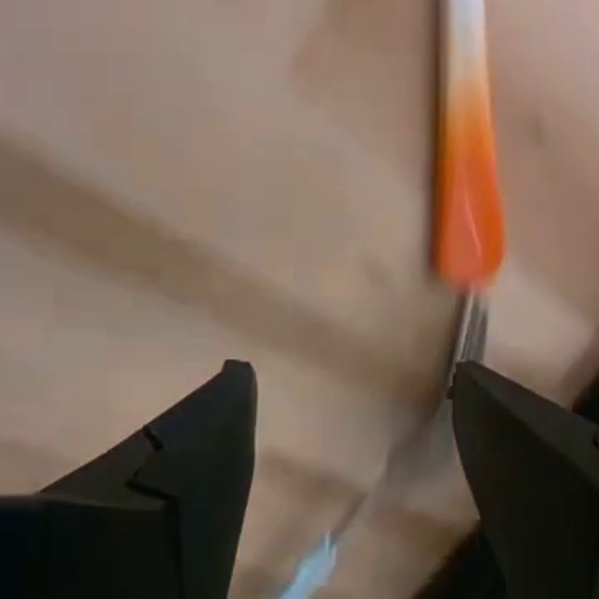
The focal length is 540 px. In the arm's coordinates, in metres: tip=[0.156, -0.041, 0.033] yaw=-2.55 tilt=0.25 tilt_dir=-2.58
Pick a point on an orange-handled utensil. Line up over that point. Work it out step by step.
Orange-handled utensil: at (468, 183)
Spot straight below the gripper: (311, 301)
Error right in the image: about 0.043 m
Error up in the image: about 0.033 m
Image right, in the arm's axes = (cos(yaw), sin(yaw)) = (cos(-2.55), sin(-2.55)) = (-0.830, -0.558)
Image up, in the arm's axes = (-sin(yaw), cos(yaw)) = (0.558, -0.830)
Move = error right * image right + error up * image up = 0.043 * (-0.830, -0.558) + 0.033 * (0.558, -0.830) = (-0.017, -0.051) m
Goal = tip + move = (0.156, -0.041) + (-0.017, -0.051) = (0.139, -0.092) m
Length of the move = sqrt((-0.017)^2 + (-0.051)^2) = 0.054 m
Lined up already (within 0.02 m)? 0.054 >= 0.02, so no
